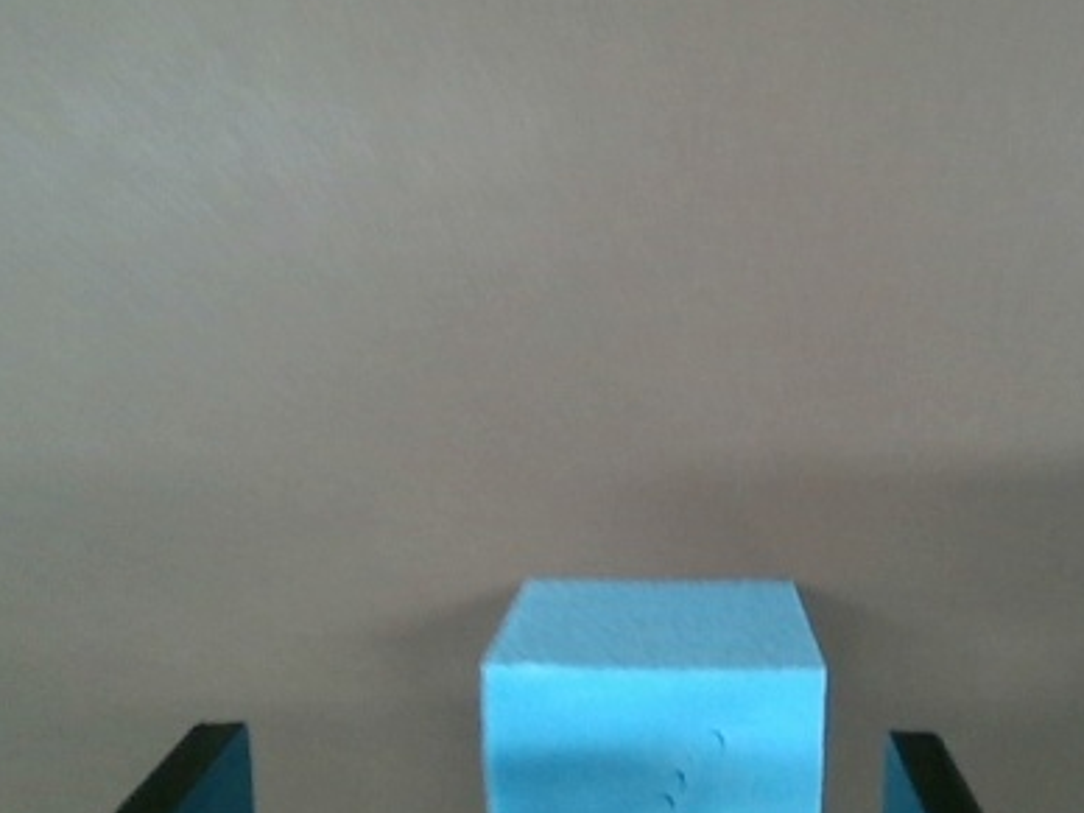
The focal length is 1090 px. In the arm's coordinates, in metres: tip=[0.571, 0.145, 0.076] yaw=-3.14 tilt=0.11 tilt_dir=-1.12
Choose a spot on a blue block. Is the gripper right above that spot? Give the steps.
Blue block: pixel (652, 708)
Where the gripper would land: (590, 709)
Error right in the picture ≈ 0.011 m
Error up in the picture ≈ 0.000 m
Picture right, in the arm's axes = (cos(yaw), sin(yaw)) = (cos(-3.14), sin(-3.14)) = (-1.000, -0.002)
Picture up, in the arm's axes = (-sin(yaw), cos(yaw)) = (0.002, -1.000)
Move = error right × picture right + error up × picture up = 0.011 × (-1.000, -0.002) + 0.000 × (0.002, -1.000) = (-0.011, 0.000) m
Goal = tip + move = (0.571, 0.145) + (-0.011, 0.000) = (0.560, 0.145) m
Distance to move = √((-0.011)² + 0.000²) = 0.011 m
Lined up (within 0.02 m)? 0.011 < 0.02, so yes
